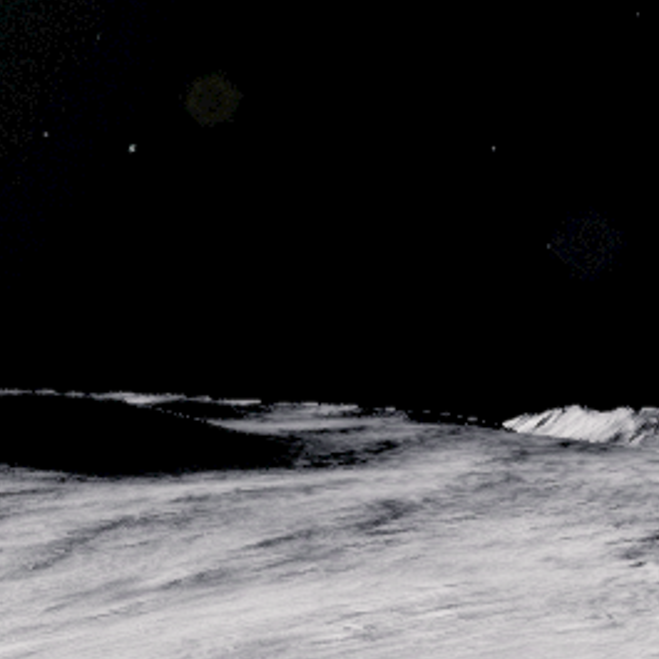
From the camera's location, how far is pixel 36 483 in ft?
267

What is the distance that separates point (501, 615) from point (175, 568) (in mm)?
21740

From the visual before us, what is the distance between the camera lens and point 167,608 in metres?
32.5

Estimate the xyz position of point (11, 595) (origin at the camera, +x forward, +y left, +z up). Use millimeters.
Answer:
(39254, 13829, -11116)

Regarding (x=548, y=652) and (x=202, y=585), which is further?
(x=202, y=585)

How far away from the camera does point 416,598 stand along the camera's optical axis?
1148 inches

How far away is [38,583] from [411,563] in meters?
17.6

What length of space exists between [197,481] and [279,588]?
173 ft

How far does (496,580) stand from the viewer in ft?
104

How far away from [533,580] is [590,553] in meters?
8.51

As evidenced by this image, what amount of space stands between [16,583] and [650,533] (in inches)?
1257

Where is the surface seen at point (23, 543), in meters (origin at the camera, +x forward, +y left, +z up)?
(52.72, 18.10, -12.07)

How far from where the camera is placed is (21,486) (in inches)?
3134

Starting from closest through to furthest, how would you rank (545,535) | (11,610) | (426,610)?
(426,610)
(11,610)
(545,535)

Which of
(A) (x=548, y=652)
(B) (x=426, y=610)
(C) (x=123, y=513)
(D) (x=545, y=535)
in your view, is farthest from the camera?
(C) (x=123, y=513)

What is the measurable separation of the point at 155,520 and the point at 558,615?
38929mm

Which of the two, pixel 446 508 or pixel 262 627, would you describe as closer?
pixel 262 627

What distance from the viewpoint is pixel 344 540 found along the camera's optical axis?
151 feet

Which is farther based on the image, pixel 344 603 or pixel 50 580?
pixel 50 580

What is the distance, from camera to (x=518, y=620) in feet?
74.9

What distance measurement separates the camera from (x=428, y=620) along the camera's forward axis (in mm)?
24333

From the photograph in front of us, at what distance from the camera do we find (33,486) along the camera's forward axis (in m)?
79.7

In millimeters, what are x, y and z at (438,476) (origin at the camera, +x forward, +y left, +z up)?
(83211, -11199, -13664)
